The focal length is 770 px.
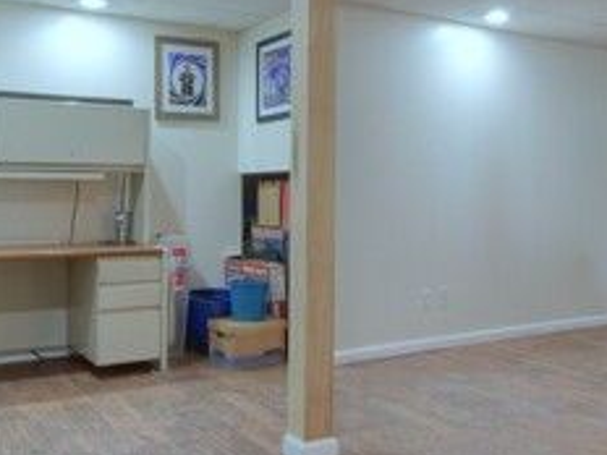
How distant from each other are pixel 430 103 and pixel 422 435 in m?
2.62

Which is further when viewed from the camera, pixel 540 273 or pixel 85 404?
pixel 540 273

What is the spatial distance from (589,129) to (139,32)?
373cm

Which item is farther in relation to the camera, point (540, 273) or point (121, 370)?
point (540, 273)

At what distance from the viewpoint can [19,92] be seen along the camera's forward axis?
5.16 m

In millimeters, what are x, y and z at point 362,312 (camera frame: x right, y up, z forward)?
(408, -566, 5174)

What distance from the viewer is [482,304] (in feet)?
18.8

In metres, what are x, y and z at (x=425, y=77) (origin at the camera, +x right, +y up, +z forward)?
(0.88, 1.08, 5.40)

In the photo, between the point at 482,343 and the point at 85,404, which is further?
the point at 482,343

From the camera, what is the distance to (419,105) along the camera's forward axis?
5.37m

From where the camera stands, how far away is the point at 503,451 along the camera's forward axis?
337cm

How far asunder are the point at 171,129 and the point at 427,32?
2.01 meters

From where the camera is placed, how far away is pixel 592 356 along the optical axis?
5.18 metres

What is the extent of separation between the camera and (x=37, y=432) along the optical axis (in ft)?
12.3

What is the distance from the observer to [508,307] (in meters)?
5.89

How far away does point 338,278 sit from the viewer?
5066mm

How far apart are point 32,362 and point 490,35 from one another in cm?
402

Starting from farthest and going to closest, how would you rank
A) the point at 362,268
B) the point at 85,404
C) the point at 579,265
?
the point at 579,265, the point at 362,268, the point at 85,404

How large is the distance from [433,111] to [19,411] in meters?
3.26

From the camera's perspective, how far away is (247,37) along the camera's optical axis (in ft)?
19.0

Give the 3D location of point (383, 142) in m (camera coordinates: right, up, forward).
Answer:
(0.56, 0.59, 5.21)

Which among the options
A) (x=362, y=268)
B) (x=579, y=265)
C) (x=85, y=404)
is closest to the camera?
(x=85, y=404)

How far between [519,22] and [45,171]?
347 cm
